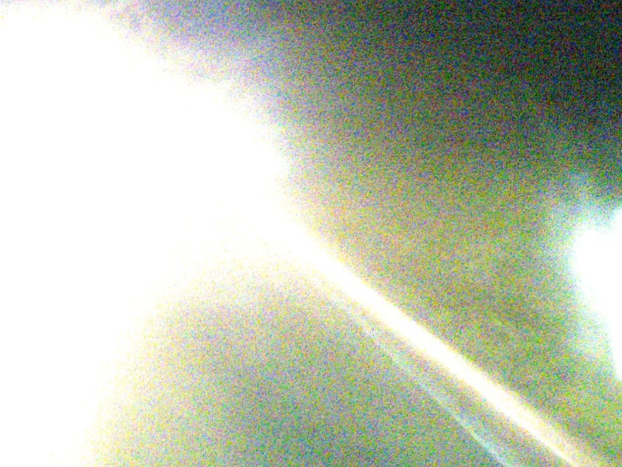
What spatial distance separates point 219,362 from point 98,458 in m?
4.70

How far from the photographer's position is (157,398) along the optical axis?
547 inches

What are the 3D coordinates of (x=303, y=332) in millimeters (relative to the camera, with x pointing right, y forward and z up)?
(-56, 18136, -730)

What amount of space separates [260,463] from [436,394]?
10.7 ft

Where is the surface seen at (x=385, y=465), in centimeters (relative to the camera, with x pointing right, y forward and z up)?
(34, 1113, -104)

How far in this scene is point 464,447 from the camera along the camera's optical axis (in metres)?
11.9

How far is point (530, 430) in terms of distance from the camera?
512 inches

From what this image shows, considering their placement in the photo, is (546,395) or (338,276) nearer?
(546,395)

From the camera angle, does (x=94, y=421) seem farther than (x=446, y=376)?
No

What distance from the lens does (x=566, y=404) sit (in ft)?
43.0

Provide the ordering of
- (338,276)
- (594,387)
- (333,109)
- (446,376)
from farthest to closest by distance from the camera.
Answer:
(333,109), (338,276), (446,376), (594,387)

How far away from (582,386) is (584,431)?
0.33 meters

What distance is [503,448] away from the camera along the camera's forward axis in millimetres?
11731

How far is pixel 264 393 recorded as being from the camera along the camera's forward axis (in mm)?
13971

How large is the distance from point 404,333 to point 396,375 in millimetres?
2835

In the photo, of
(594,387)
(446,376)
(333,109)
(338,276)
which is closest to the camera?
(594,387)

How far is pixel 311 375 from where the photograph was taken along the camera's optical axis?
15.2 meters

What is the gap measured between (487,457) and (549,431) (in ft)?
4.68

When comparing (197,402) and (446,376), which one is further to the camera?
(446,376)

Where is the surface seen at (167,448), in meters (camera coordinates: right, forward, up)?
(-0.67, 11.31, -0.99)

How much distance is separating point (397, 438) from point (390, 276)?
1144 centimetres

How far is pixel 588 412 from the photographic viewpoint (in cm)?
1222

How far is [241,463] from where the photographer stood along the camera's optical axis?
11.0 m
